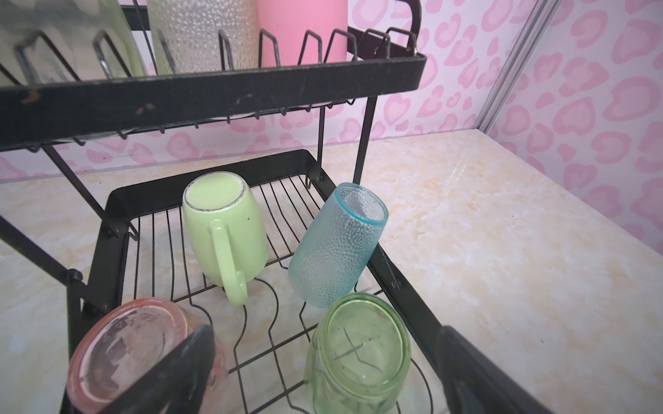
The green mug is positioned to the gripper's left.
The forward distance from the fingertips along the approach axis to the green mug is 0.12 meters.
